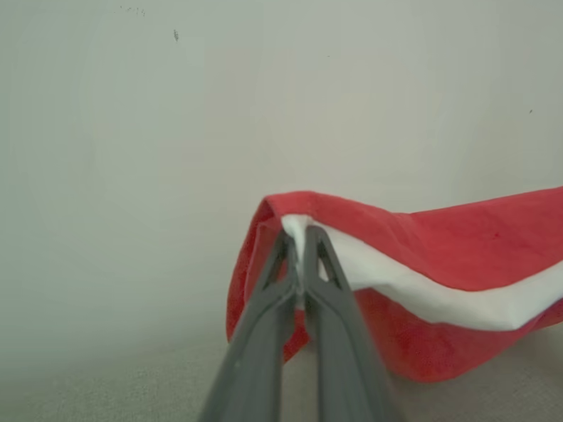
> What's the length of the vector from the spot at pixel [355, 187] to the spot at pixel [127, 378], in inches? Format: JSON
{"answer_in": 12.6}
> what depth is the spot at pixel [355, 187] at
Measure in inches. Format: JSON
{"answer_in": 17.6}
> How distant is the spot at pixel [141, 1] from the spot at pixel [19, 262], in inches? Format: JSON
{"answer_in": 10.0}
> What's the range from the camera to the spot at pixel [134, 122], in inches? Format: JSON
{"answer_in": 12.5}
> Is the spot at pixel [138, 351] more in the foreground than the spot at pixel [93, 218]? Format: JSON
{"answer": false}
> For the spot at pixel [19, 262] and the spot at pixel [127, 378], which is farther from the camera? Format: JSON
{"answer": "spot at pixel [19, 262]"}
